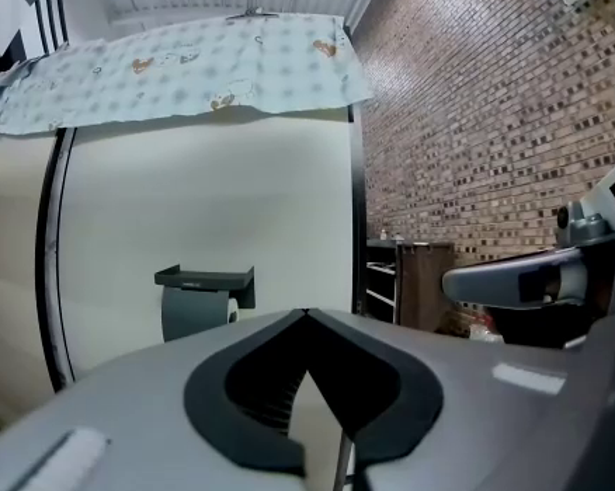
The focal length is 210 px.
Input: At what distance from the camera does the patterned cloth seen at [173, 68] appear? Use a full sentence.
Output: From where the picture was taken, the patterned cloth seen at [173, 68] is about 16.0 inches away.
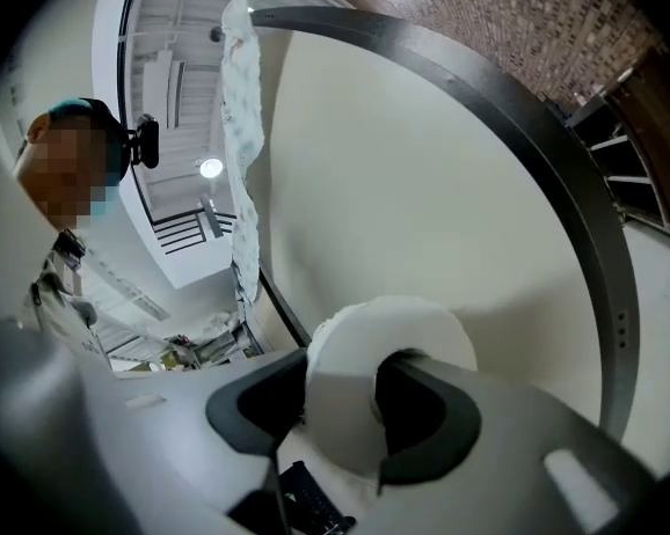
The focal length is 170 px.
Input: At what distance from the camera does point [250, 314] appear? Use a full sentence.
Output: From where the picture was taken, point [250, 314] is about 65.7 inches away.
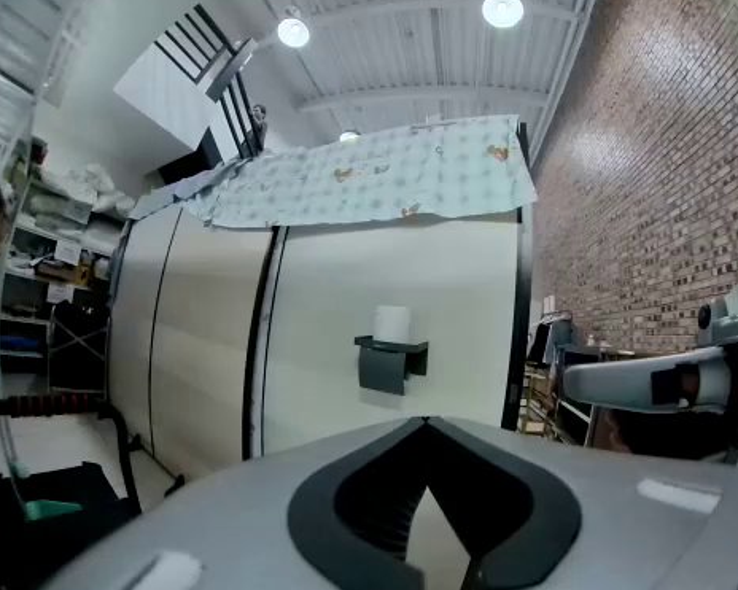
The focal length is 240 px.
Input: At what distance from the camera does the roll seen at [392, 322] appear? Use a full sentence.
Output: From where the picture was taken, the roll seen at [392, 322] is about 26.8 inches away.
